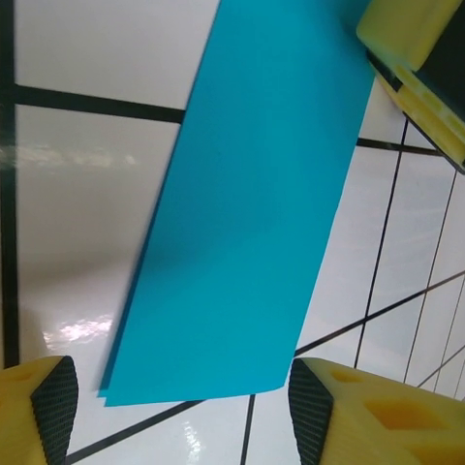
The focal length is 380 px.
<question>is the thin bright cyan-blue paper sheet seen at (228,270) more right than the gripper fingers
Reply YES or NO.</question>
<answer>YES</answer>
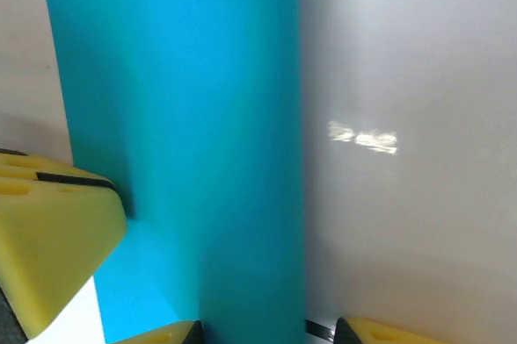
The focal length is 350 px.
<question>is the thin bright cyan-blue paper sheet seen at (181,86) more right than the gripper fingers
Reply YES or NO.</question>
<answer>NO</answer>
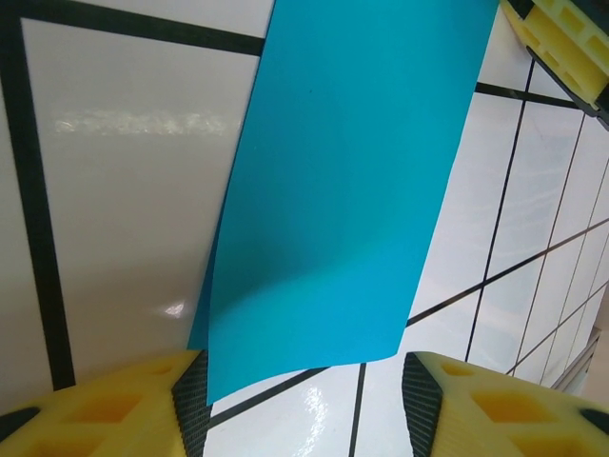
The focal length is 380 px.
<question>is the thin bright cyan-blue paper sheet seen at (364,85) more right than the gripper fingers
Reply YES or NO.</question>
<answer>YES</answer>
